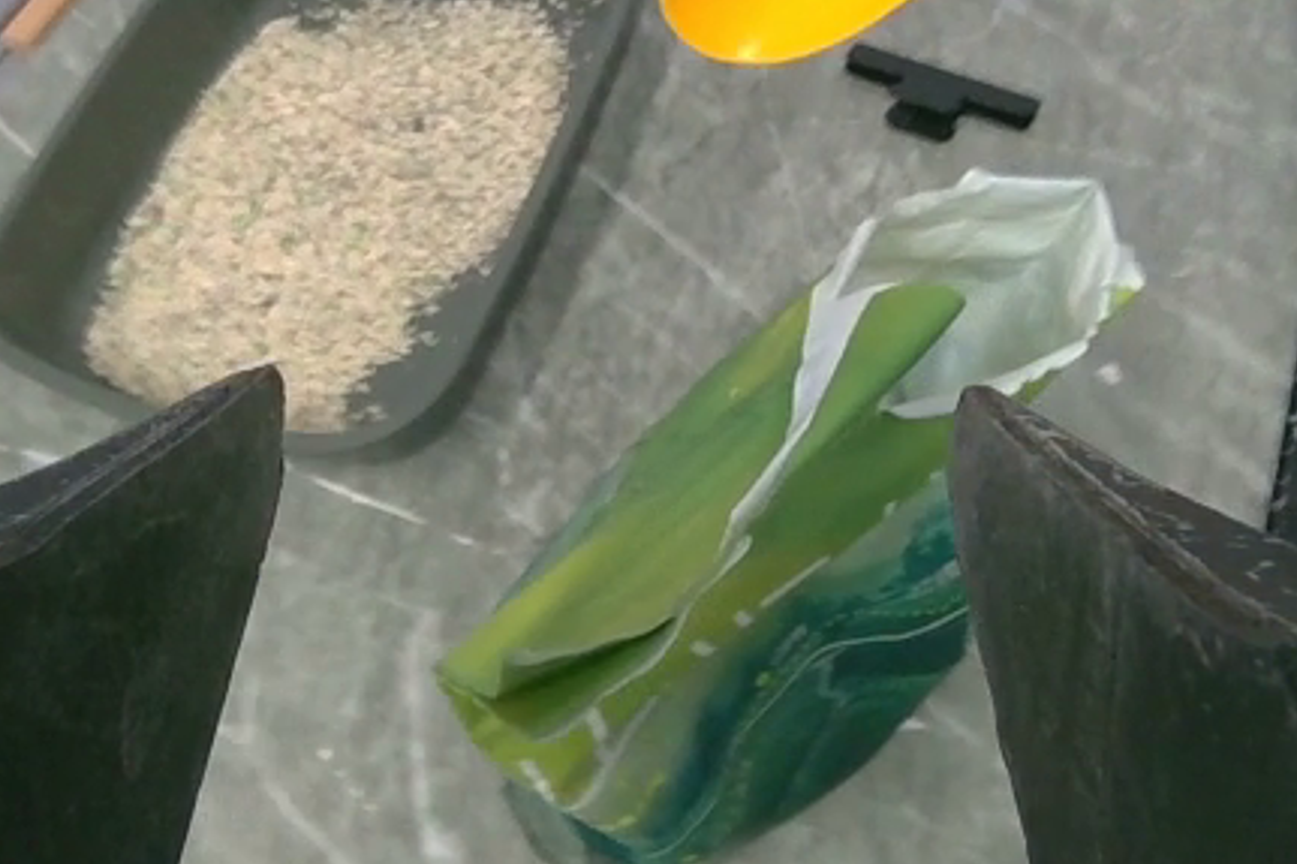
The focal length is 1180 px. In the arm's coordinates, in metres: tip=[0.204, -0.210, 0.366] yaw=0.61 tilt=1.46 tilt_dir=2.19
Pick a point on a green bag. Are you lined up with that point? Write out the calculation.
Green bag: at (747, 606)
Where the gripper would land if lowered vertically: (661, 563)
Error right in the picture ≈ 0.011 m
Error up in the picture ≈ 0.021 m (measured in the arm's xy plane; from this camera angle, the point appears below the landing spot)
Picture right, in the arm's axes = (cos(yaw), sin(yaw)) = (cos(0.61), sin(0.61)) = (0.820, 0.573)
Picture up, in the arm's axes = (-sin(yaw), cos(yaw)) = (-0.573, 0.820)
Move = error right × picture right + error up × picture up = 0.011 × (0.820, 0.573) + 0.021 × (-0.573, 0.820) = (-0.003, 0.024) m
Goal = tip + move = (0.204, -0.210) + (-0.003, 0.024) = (0.201, -0.186) m
Length of the move = √((-0.003)² + 0.024²) = 0.024 m
Lined up (within 0.02 m)? 0.024 ≥ 0.02, so no
